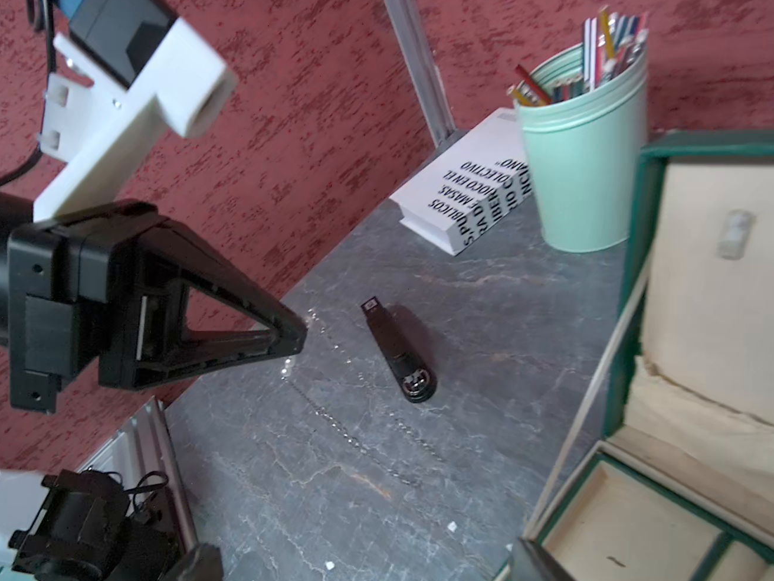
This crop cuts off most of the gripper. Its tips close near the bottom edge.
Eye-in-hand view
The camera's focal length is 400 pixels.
If the gripper moves 0.2 m in the direction it points, is it still short of the box at 738,522, or not? True or false? -> false
Work out how far left or right the mint-green pencil cup is from the claw. (in m) -> right 0.194
For the mint-green pencil cup, give the up-or-down offset from the gripper's boresight in the wrist image. (in m) -> up 0.081
The mint-green pencil cup — how far ahead of the fingertips along the approach axis, in m? Just the number. -> 0.323
Looking at the gripper, is the box at 738,522 off to its left or its right? -> right
